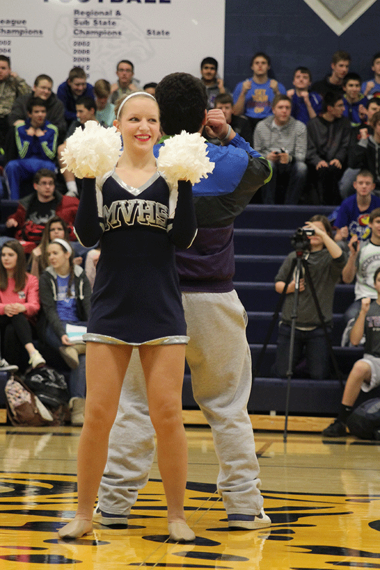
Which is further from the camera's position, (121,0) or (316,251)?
(121,0)

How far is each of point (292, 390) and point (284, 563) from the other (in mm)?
7390

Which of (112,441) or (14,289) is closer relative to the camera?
(112,441)

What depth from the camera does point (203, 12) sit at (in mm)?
18250

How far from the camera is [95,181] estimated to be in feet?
14.8

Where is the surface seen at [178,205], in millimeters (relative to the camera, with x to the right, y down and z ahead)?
(-33, -236, 4496)

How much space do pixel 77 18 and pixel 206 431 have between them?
28.4 feet

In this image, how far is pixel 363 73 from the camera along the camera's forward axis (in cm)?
1872

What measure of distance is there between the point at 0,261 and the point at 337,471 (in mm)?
5130

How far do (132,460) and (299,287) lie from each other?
21.8ft

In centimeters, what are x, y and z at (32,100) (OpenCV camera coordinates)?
(-161, -189, 1551)

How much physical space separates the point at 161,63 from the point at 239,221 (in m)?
3.31

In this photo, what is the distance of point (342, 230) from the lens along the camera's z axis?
1323 centimetres

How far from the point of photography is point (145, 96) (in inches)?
187

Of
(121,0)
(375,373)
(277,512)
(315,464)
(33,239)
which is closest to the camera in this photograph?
(277,512)

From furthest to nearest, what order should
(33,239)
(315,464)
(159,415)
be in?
(33,239), (315,464), (159,415)

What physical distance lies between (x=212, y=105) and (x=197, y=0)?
2062mm

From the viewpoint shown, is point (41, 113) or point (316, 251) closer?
point (316, 251)

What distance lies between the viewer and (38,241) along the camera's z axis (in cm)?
1393

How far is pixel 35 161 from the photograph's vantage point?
606 inches

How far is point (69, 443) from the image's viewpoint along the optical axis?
9312mm

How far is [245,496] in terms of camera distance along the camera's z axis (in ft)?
16.4

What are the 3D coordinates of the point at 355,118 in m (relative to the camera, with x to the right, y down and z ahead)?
(1.87, -1.88, 17.12)
